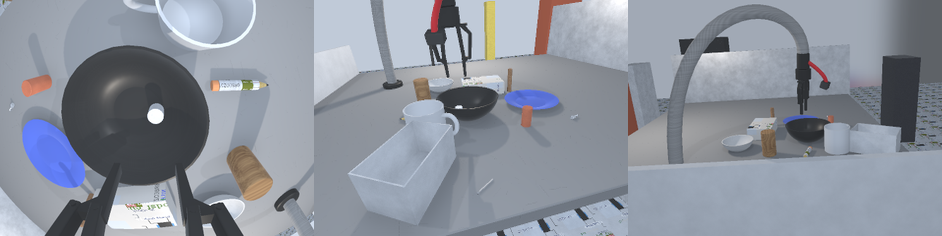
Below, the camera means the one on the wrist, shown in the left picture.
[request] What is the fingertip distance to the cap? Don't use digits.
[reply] four inches
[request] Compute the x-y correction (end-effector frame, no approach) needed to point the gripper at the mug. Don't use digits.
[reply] right by three inches, up by six inches
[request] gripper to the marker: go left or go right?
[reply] right
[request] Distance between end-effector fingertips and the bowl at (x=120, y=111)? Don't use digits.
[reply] five inches
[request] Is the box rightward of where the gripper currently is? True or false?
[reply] false
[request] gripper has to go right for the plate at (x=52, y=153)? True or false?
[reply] false
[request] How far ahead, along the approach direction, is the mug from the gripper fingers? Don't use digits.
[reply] four inches
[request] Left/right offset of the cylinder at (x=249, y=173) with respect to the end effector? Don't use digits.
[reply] right by five inches
